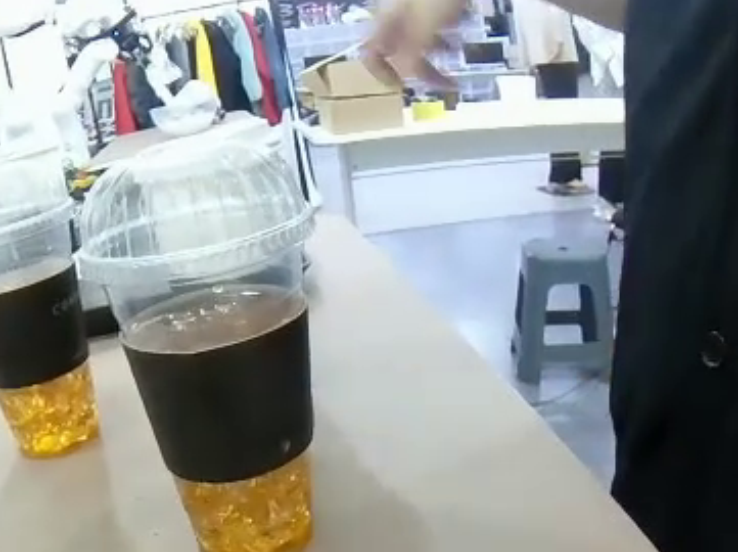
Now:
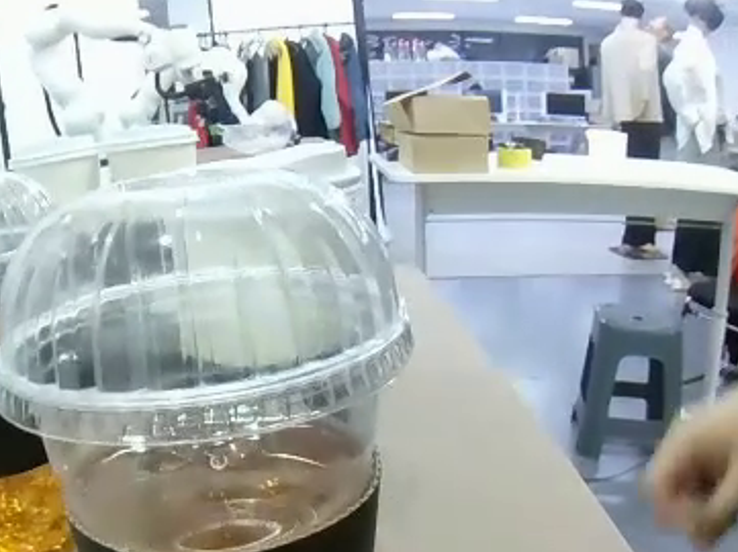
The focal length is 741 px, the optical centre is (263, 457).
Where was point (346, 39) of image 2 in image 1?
[260, 13]
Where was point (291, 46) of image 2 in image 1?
[207, 25]
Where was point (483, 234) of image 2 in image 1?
[412, 186]
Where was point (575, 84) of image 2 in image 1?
[492, 32]
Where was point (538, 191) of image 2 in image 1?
[454, 138]
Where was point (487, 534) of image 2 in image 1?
[403, 389]
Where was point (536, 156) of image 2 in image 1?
[449, 106]
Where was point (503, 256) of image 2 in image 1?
[434, 206]
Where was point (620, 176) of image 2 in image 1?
[530, 117]
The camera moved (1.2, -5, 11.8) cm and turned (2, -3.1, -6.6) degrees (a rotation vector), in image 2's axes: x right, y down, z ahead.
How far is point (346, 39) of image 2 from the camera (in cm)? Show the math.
In image 1: (260, 13)
Lens distortion: too large to triangulate
Estimated depth: about 402.2 cm
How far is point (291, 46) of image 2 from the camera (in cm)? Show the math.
In image 1: (207, 25)
Lens distortion: too large to triangulate
Estimated depth: about 361.1 cm
